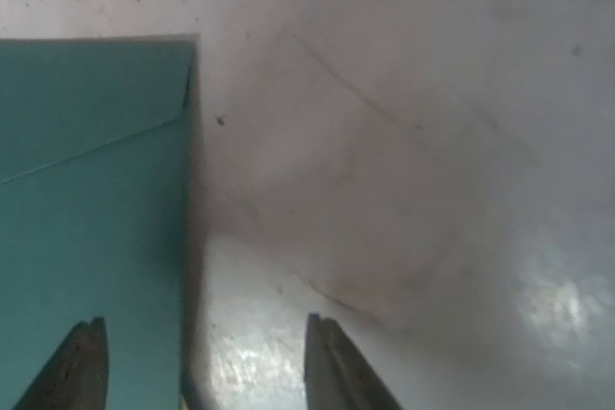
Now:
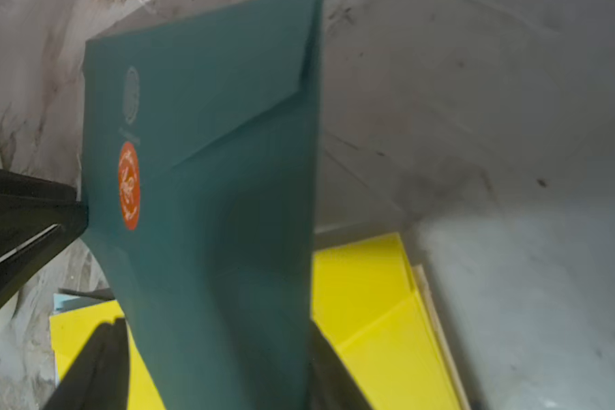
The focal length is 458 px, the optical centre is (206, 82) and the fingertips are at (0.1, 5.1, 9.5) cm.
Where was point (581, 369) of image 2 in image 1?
[268, 311]
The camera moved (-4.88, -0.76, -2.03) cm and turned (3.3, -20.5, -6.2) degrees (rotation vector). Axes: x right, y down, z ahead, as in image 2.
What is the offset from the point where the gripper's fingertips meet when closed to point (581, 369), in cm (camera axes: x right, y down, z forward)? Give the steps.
In image 1: (268, 311)
Lens distortion: small
Without the rotation = (268, 311) rotated by (-3.3, 20.5, 6.2) degrees = (424, 390)
Shift in x = 424 − 581 = -157 px
Pixels from centre = 424 − 206 = 218 px
Depth = (focal length × move right − pixels from centre × move ahead) ÷ shift = (458 × (-4.88) − 218 × (-2.03)) ÷ (-157) = (-2235.04 − (-442.54)) ÷ (-157) = -1792.5 ÷ (-157) = 11.4 cm
Right of the camera ≈ 9.3 cm
Down from the camera ≈ 6.6 cm
From the fingertips = (right, down, depth) − fingertips = (9.3, 6.6, 11.4) − (0.1, 5.1, 9.5) = (9.2, 1.5, 1.9) cm
Would the fingertips close on that exact spot? no
